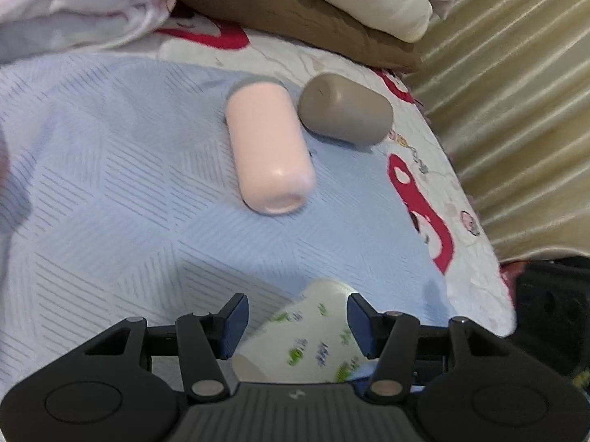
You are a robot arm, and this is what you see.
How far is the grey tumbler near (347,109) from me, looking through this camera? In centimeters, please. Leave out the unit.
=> 31.3
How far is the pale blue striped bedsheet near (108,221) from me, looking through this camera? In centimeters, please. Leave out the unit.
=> 16.7
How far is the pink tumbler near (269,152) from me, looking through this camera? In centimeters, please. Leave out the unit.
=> 21.6
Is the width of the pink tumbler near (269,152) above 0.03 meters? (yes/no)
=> yes
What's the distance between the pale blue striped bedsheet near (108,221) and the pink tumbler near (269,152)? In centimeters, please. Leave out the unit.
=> 12.2
